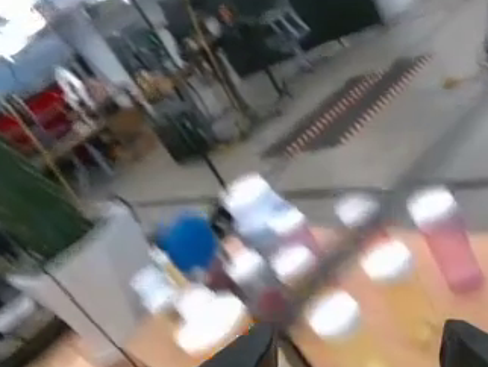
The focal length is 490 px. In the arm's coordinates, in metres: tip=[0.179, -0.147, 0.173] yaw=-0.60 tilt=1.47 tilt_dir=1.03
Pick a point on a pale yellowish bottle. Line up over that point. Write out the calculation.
Pale yellowish bottle: pixel (388, 258)
Where the gripper would land: below the image
Error right in the image: about -0.002 m
Error up in the image: about 0.150 m
Image right, in the arm's axes = (cos(yaw), sin(yaw)) = (cos(-0.60), sin(-0.60)) = (0.825, -0.565)
Image up, in the arm's axes = (-sin(yaw), cos(yaw)) = (0.565, 0.825)
Move = error right * image right + error up * image up = -0.002 * (0.825, -0.565) + 0.150 * (0.565, 0.825) = (0.083, 0.125) m
New position = tip + move = (0.179, -0.147) + (0.083, 0.125) = (0.262, -0.022) m
Length of the move = sqrt(0.083^2 + 0.125^2) = 0.150 m
Lined up to begin with (within 0.02 m)? 0.150 >= 0.02, so no
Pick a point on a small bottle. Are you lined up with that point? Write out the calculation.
Small bottle: pixel (432, 203)
Where the gripper would land: below the image
Error right in the image: about 0.032 m
Error up in the image: about 0.185 m
Image right, in the arm's axes = (cos(yaw), sin(yaw)) = (cos(-0.60), sin(-0.60)) = (0.825, -0.565)
Image up, in the arm's axes = (-sin(yaw), cos(yaw)) = (0.565, 0.825)
Move = error right * image right + error up * image up = 0.032 * (0.825, -0.565) + 0.185 * (0.565, 0.825) = (0.131, 0.135) m
New position = tip + move = (0.179, -0.147) + (0.131, 0.135) = (0.310, -0.012) m
Length of the move = sqrt(0.131^2 + 0.135^2) = 0.188 m
Lined up (within 0.02 m)? 0.188 >= 0.02, so no
